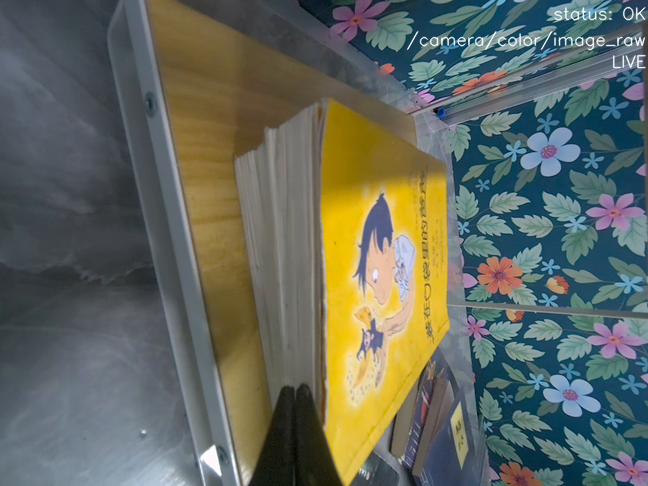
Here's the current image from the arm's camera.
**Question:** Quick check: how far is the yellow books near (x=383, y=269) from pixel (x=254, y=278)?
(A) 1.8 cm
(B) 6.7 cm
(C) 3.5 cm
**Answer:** (B)

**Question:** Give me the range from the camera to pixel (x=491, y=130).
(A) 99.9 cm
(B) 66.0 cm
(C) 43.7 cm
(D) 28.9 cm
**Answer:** (B)

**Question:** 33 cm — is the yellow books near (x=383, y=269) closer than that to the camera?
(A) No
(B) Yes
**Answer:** (B)

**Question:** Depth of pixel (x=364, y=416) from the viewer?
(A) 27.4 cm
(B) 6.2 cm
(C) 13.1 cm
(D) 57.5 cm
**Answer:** (C)

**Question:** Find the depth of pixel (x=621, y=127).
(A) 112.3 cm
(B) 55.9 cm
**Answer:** (B)

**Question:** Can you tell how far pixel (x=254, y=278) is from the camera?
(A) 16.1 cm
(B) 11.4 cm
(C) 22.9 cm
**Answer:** (B)

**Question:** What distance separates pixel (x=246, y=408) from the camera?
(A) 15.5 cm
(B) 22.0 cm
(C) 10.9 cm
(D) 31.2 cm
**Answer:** (C)

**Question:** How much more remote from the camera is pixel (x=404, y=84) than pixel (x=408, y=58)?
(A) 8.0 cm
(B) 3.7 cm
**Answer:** (A)

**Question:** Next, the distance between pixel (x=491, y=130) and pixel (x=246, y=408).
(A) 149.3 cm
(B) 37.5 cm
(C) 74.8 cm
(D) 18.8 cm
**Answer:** (C)

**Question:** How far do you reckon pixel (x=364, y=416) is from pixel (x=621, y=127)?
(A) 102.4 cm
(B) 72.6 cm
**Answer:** (B)

